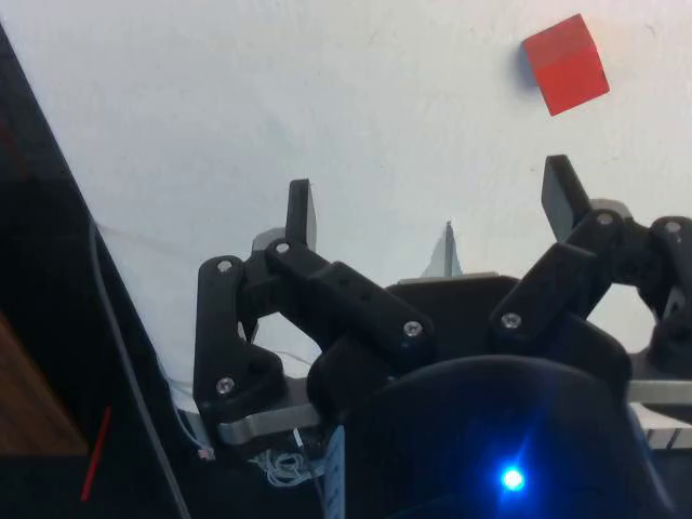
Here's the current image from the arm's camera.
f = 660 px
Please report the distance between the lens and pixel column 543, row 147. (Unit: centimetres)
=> 63.2 centimetres from the camera.
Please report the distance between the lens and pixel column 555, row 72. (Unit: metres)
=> Approximately 0.517 metres.
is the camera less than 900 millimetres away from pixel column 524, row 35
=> yes
